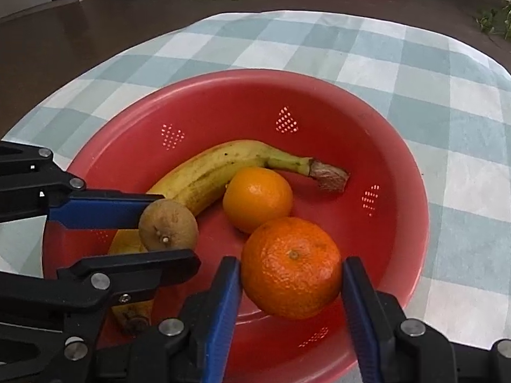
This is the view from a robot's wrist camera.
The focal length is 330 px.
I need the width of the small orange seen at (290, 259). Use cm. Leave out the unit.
3.6
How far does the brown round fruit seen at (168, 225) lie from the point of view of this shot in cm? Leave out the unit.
13.4
